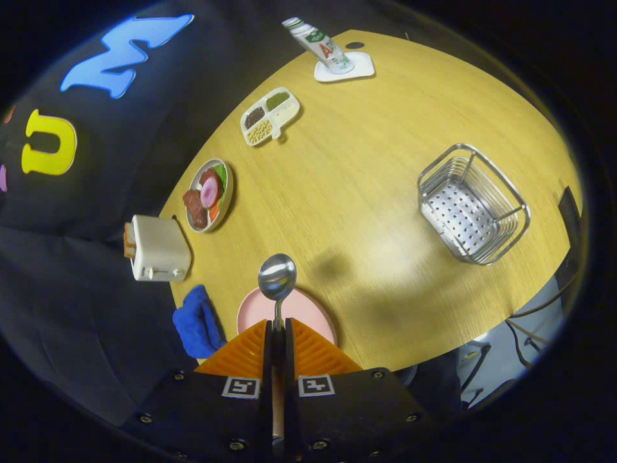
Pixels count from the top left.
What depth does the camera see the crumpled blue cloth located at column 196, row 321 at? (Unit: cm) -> Estimated at 36.9 cm.
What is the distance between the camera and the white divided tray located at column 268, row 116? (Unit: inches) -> Estimated at 16.5 in.
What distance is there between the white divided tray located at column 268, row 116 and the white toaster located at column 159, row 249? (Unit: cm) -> It's about 45.6 cm.
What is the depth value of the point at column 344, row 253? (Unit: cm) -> I'd say 29.7 cm.
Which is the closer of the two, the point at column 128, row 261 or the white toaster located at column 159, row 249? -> The white toaster located at column 159, row 249 is the nearer one.
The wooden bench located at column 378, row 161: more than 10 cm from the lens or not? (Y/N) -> Y
